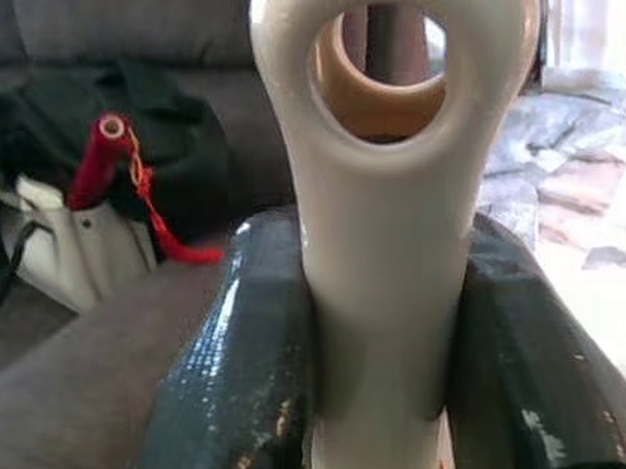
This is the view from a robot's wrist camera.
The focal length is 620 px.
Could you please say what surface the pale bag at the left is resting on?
It is resting on what looks like a grey-brown upholstered seat, such as a sofa.
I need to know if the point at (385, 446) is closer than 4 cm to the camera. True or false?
False
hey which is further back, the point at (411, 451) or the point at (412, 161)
The point at (411, 451)
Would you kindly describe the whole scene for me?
A glossy cream piece with an oval hole through its top stands upright between two dark gripper fingers in the foreground. Behind it on the left, a pale bag and a dark green cloth rest on grey-brown upholstery, along with a dark red cylinder and a tassel. The right side is brightly lit, with pale, crumpled-looking material.
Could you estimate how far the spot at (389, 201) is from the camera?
6.3 cm
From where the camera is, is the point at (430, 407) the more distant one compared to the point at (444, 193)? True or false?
True
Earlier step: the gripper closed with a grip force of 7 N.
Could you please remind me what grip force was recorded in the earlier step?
7 N
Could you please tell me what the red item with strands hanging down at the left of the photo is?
A red tassel on a cord
